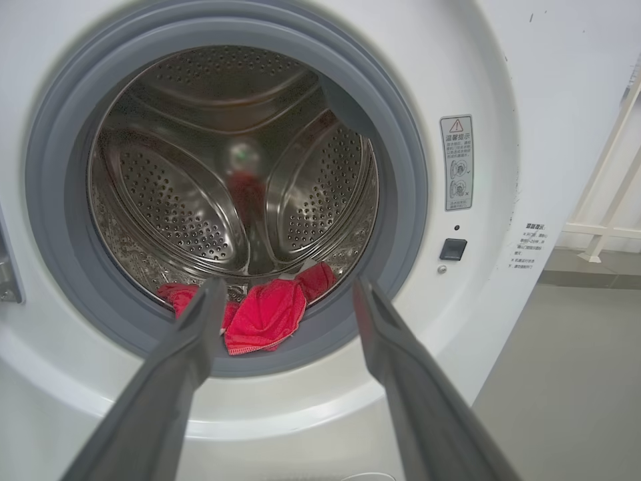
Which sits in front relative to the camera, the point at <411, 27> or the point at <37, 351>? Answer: The closer one is the point at <411, 27>.
